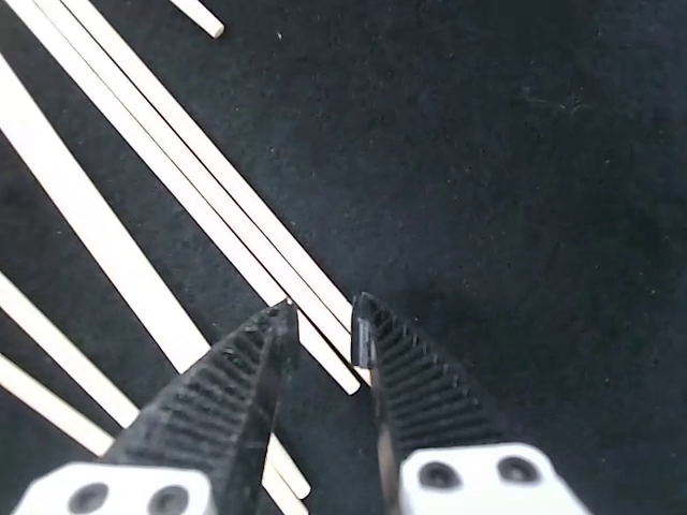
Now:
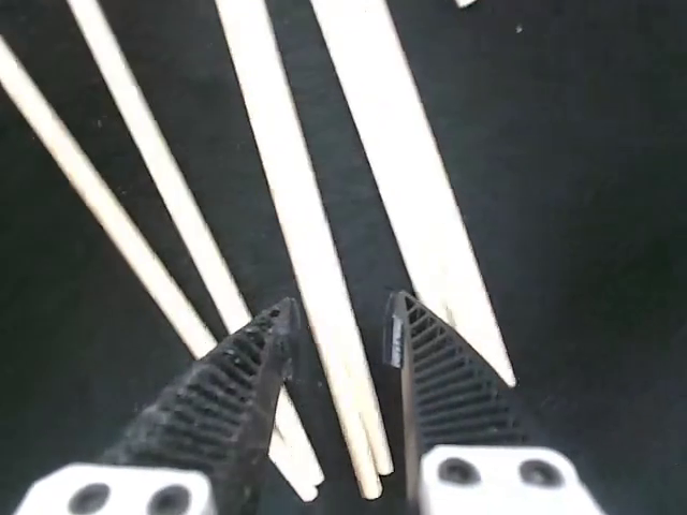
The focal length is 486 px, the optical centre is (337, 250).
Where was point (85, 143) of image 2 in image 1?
out of view
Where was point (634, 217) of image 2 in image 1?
[455, 163]
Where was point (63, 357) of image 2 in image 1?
out of view
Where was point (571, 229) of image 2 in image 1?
[398, 196]
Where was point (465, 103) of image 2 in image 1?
[250, 121]
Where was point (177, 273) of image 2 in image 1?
[41, 370]
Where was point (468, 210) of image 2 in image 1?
[293, 215]
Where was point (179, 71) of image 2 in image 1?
out of view
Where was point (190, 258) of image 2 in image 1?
[48, 352]
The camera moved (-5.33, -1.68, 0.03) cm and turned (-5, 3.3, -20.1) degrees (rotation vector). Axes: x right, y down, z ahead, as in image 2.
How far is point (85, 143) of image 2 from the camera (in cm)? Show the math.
Same point in image 1: out of view, so can't triangulate
Estimated depth: about 13.1 cm
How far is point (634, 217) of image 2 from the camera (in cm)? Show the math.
Same point in image 1: (455, 163)
Lens distortion: small
Corrected for the turn = (455, 163) rotated by (5, -3.3, 20.1) degrees = (458, 162)
Shift in x = 458 - 634 = -176 px
Pixels from centre = 458 - 337 = 121 px
Depth = (focal length * move right - pixels from centre * move ahead) / shift = (486 * (-5.33) - 121 * 0.03) / (-176) = (-2590.38 - 3.63) / (-176) = -2594.01 / (-176) = 14.7 cm
